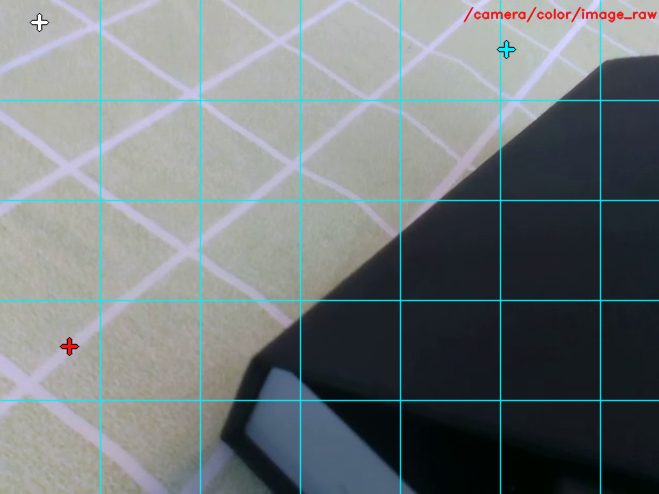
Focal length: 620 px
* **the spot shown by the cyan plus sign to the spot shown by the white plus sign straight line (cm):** 17.8
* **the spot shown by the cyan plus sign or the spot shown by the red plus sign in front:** spot shown by the red plus sign
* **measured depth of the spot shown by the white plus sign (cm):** 19.5
